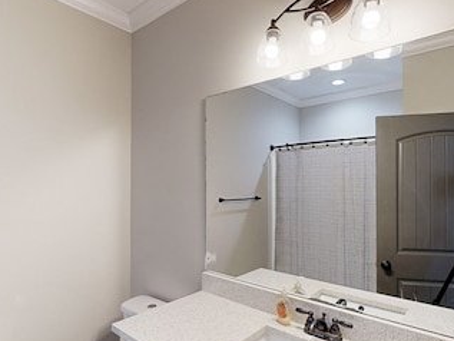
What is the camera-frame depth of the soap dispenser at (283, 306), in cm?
130.6
